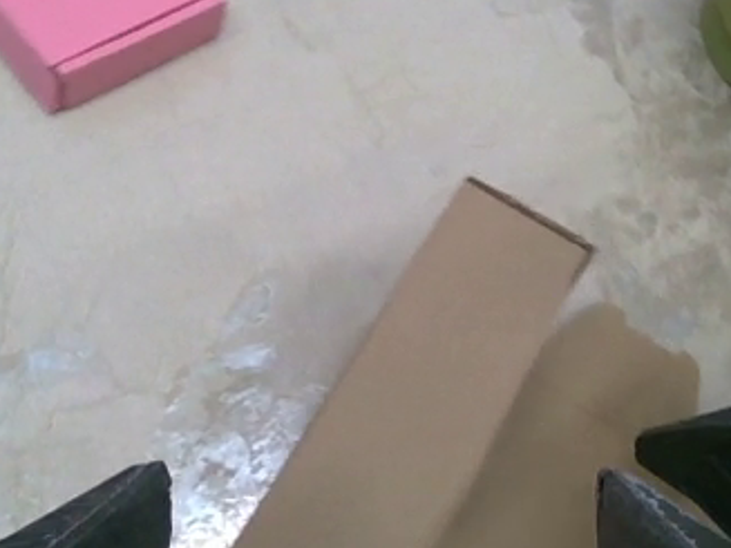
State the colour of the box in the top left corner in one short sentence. The box is pink.
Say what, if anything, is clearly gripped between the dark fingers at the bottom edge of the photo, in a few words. Nothing clearly gripped
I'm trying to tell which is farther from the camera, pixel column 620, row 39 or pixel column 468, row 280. Pixel column 620, row 39.
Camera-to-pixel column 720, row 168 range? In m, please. 0.447 m.
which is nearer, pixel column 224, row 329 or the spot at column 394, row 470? The spot at column 394, row 470.
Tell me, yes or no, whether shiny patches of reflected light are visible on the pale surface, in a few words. Yes, at the lower left
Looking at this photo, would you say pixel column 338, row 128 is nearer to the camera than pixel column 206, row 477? No.
